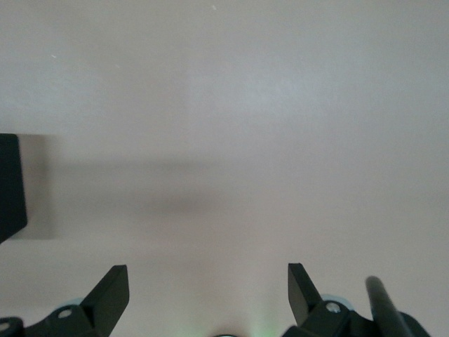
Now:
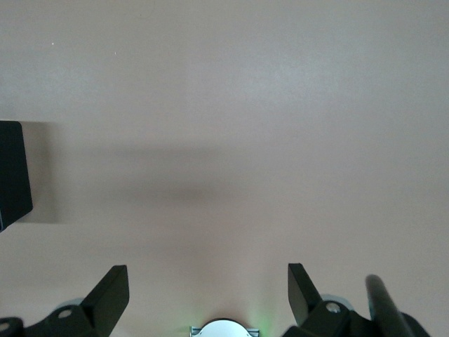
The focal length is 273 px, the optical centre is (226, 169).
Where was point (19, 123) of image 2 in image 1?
[16, 135]
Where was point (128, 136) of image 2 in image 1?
[129, 149]
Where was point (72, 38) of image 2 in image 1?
[74, 51]
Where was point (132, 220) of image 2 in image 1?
[132, 235]
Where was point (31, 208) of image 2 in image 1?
[26, 223]
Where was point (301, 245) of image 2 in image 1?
[303, 257]
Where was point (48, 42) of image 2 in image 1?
[48, 55]
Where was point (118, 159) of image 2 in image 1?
[119, 171]
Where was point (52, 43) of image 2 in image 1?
[53, 56]
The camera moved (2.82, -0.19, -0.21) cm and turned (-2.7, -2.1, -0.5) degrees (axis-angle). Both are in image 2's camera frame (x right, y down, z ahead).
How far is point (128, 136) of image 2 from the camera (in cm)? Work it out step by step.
Same point in image 1: (129, 149)
Lens distortion: small
Without the rotation = (129, 149) rotated by (2.7, 2.1, 0.5) degrees = (140, 136)
Shift in x = 140 - 128 = 12 px
Pixels from centre = 140 - 226 = -86 px
Depth = (focal length * move right - pixels from centre * move ahead) / shift = (273 * 2.82 - (-86) * (-0.21)) / 12 = (769.86 - 18.06) / 12 = 751.8 / 12 = 62.6 cm
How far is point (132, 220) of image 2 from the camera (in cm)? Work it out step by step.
Same point in image 1: (132, 235)
Lens distortion: small
Without the rotation = (132, 235) rotated by (2.7, 2.1, 0.5) degrees = (143, 220)
Shift in x = 143 - 132 = 11 px
Pixels from centre = 143 - 226 = -83 px
Depth = (focal length * move right - pixels from centre * move ahead) / shift = (273 * 2.82 - (-83) * (-0.21)) / 11 = (769.86 - 17.43) / 11 = 752.43 / 11 = 68.4 cm
